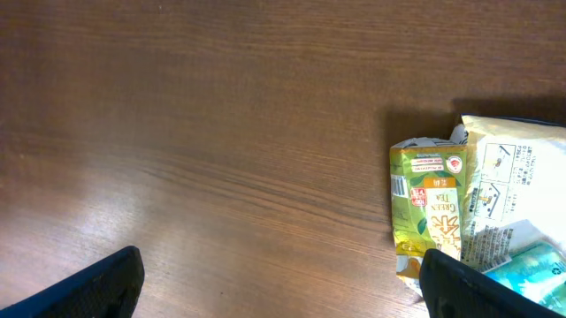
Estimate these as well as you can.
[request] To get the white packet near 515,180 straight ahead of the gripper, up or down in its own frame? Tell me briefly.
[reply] Move down.
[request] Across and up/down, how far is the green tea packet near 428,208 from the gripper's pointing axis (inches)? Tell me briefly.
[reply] Go 4.8 inches to the right and 2.5 inches down.
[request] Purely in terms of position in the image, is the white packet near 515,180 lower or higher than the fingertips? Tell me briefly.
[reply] The white packet near 515,180 is higher in the image.
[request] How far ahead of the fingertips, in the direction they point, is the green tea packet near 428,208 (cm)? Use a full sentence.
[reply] Measured along the approach axis, the fingertips are short of the green tea packet near 428,208 by 12.6 centimetres.
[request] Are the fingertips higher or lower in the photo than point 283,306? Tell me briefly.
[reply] The fingertips are higher in the photo.
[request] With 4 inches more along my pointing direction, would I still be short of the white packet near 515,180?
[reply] Yes
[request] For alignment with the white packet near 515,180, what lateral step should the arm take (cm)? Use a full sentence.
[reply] The TCP must translate sideways to align with the white packet near 515,180, by 18.7 centimetres to the right.
